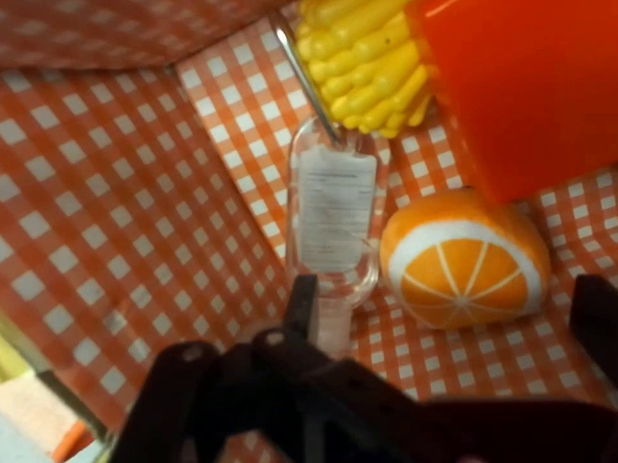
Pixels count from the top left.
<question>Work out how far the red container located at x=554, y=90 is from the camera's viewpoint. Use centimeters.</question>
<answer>12.3 centimeters</answer>
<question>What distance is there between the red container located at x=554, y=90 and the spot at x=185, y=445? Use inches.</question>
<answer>4.8 inches</answer>
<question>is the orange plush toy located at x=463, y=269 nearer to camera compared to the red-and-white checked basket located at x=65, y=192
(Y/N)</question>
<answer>N</answer>
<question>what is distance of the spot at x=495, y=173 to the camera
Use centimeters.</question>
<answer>13.6 centimeters</answer>
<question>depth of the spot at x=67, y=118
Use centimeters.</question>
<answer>14.0 centimeters</answer>
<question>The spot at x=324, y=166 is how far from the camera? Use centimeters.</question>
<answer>17.5 centimeters</answer>
